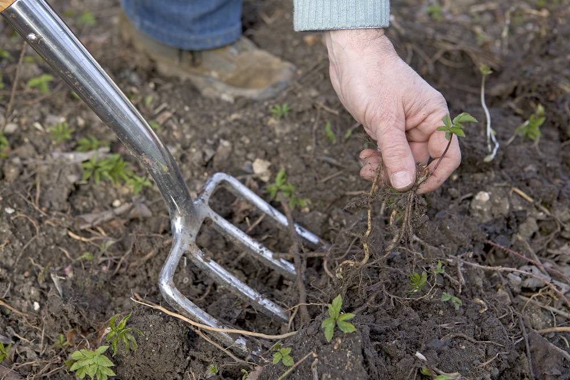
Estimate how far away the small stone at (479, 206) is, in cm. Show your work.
Opposite edges: (482, 190), (482, 221)
Physical size ~ 3.2 cm
Size in pixels = 221 - 190 = 31 px
Focal length ~ 910 px
Depth = focal length * physical size / size in pixels = 910 * 3.2 / 31 = 93.9 cm
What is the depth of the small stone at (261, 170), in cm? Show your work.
Opposite edges: (261, 158), (261, 180)
Physical size ~ 2.4 cm
Size in pixels = 180 - 158 = 22 px
Depth = focal length * physical size / size in pixels = 910 * 2.4 / 22 = 99.3 cm
